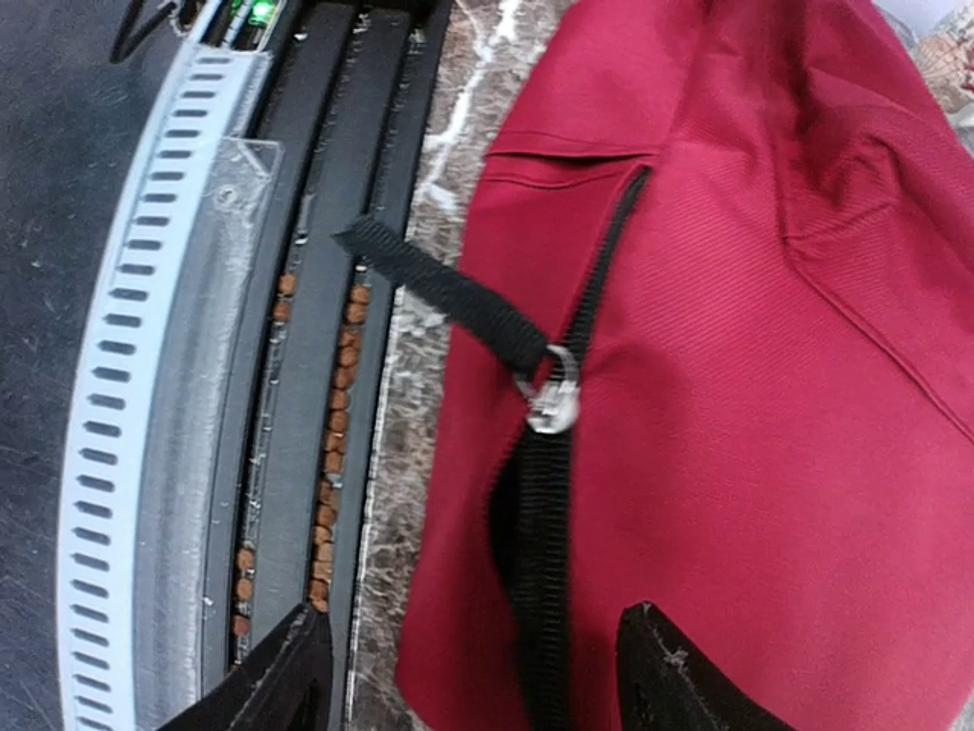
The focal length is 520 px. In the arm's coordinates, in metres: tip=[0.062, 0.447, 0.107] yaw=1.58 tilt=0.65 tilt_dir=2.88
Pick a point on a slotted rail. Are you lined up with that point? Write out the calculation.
Slotted rail: pixel (139, 383)
Where the gripper would land if lowered straight down: (425, 549)
Offset right in the image ~ -0.113 m
Offset up in the image ~ 0.059 m
Image right, in the arm's axes = (cos(yaw), sin(yaw)) = (cos(1.58), sin(1.58)) = (-0.009, 1.000)
Image up, in the arm's axes = (-sin(yaw), cos(yaw)) = (-1.000, -0.009)
Move = offset right * image right + offset up * image up = -0.113 * (-0.009, 1.000) + 0.059 * (-1.000, -0.009) = (-0.058, -0.114) m
New position = tip + move = (0.062, 0.447) + (-0.058, -0.114) = (0.004, 0.333) m
Distance to move = sqrt((-0.058)**2 + (-0.114)**2) = 0.128 m
Lined up (within 0.02 m)? 0.128 >= 0.02, so no
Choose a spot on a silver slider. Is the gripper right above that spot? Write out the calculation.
Silver slider: pixel (551, 399)
Where the gripper would land if lowered straight down: (425, 549)
Offset right in the image ~ 0.014 m
Offset up in the image ~ 0.046 m
Image right, in the arm's axes = (cos(yaw), sin(yaw)) = (cos(1.58), sin(1.58)) = (-0.009, 1.000)
Image up, in the arm's axes = (-sin(yaw), cos(yaw)) = (-1.000, -0.009)
Move = offset right * image right + offset up * image up = 0.014 * (-0.009, 1.000) + 0.046 * (-1.000, -0.009) = (-0.046, 0.014) m
New position = tip + move = (0.062, 0.447) + (-0.046, 0.014) = (0.016, 0.461) m
Distance to move = sqrt((-0.046)**2 + 0.014**2) = 0.048 m
Lined up (within 0.02 m)? 0.048 >= 0.02, so no
